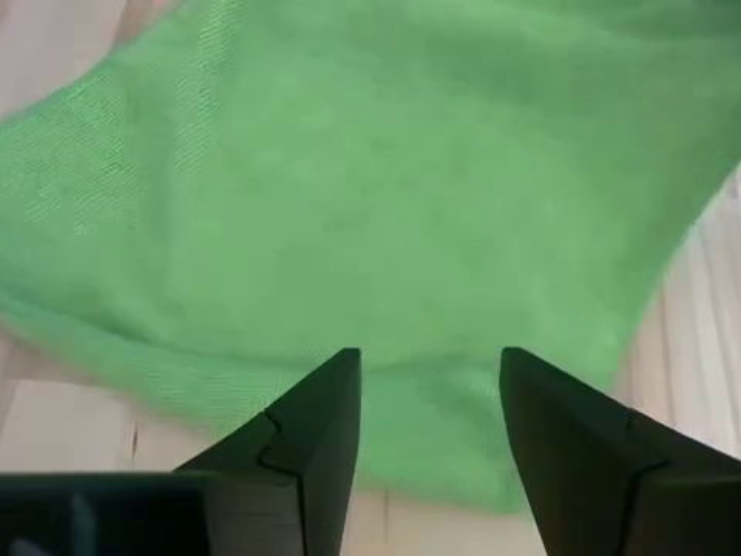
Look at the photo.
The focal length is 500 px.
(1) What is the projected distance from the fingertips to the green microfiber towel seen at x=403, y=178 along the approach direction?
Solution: 6.5 in
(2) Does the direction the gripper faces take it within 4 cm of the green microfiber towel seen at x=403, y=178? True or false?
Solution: true
